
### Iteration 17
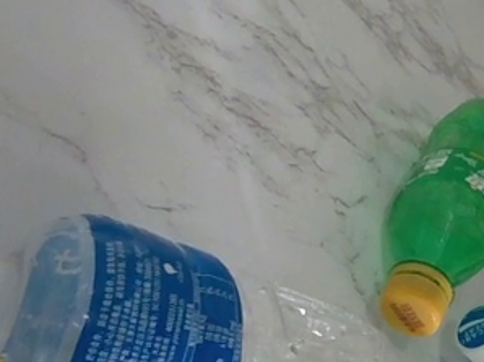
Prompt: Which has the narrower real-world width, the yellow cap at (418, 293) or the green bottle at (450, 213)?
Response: the yellow cap

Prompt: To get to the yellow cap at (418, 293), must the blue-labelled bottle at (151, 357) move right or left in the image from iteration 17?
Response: right


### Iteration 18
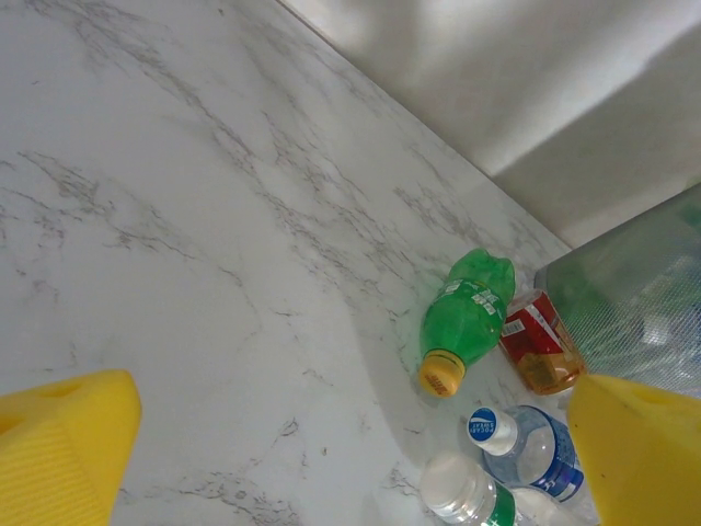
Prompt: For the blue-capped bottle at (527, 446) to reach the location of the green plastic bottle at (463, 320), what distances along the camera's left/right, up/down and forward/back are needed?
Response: 1.7 inches to the left; 3.6 inches up; 0.7 inches forward

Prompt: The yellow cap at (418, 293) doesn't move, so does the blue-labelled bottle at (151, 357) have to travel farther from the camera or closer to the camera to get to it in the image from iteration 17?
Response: farther

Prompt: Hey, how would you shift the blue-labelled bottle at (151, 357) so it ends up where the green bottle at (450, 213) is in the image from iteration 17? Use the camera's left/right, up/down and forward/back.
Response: 4.0 inches to the right; 1.2 inches up; 6.1 inches forward

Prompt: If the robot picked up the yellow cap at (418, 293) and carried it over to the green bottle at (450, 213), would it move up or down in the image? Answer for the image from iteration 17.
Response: up

